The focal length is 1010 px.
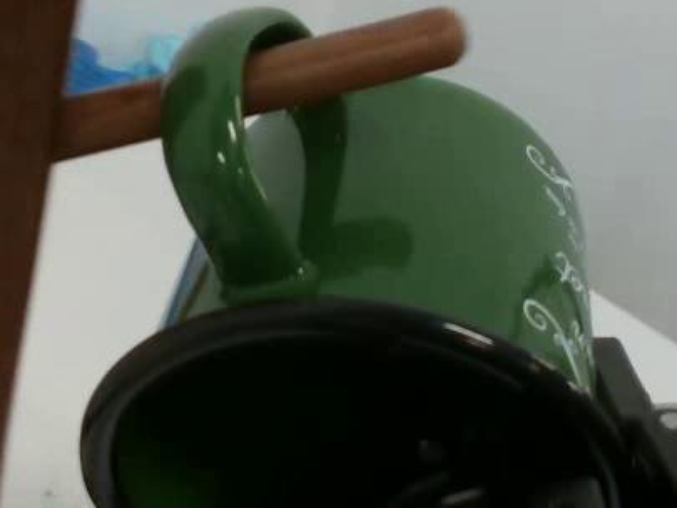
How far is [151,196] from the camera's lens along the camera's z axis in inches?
21.97

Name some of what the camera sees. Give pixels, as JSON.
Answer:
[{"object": "green mug", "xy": [437, 199]}]

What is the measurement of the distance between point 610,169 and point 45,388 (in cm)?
72.7

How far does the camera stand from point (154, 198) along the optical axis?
0.559m

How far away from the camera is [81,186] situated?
1.801ft

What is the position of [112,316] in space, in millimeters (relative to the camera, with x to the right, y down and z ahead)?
(-105, 30, 482)

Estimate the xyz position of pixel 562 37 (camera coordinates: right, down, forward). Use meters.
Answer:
(0.218, -0.212, 0.983)

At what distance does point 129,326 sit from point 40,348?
0.139ft

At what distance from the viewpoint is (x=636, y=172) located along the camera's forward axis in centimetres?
101.6

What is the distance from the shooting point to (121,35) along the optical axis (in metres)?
0.835

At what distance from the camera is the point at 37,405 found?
43.0 centimetres

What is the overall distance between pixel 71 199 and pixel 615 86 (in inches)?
24.38

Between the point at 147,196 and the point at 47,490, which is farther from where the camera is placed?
the point at 147,196

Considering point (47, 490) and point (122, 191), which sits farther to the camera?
point (122, 191)

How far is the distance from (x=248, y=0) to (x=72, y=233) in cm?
49.8

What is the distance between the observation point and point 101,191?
0.550 m

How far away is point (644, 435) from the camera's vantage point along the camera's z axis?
0.145 m
